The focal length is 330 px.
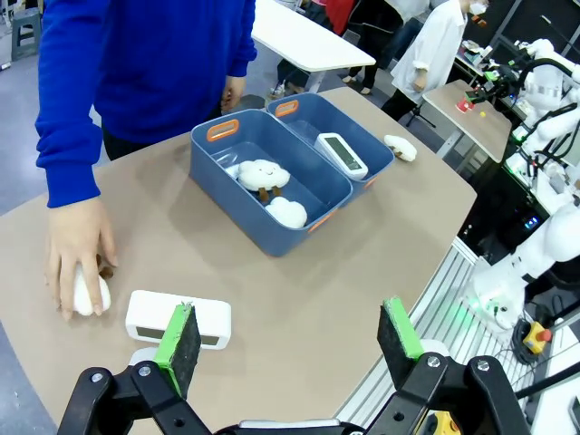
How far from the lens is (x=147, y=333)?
374 mm

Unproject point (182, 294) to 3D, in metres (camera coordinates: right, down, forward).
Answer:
(-0.161, 0.108, 0.471)

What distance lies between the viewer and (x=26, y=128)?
158.6 centimetres

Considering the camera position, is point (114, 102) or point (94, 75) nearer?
point (94, 75)

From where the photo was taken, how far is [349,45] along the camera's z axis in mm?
1503

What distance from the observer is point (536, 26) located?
2.704 m

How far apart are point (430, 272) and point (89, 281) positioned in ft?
2.123

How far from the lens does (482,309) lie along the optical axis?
0.839m

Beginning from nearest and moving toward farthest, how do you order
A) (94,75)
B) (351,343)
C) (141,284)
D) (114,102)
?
1. (94,75)
2. (141,284)
3. (351,343)
4. (114,102)

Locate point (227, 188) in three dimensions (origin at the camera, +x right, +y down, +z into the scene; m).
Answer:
(-0.102, -0.056, 0.536)

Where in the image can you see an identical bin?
(231, 204)

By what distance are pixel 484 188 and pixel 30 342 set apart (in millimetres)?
2149

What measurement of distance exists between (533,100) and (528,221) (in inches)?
83.39

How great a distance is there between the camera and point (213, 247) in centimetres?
53.8

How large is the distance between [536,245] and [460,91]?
6.229ft

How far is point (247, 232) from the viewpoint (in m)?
0.565

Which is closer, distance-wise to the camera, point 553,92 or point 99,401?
point 99,401

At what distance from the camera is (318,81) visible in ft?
4.771
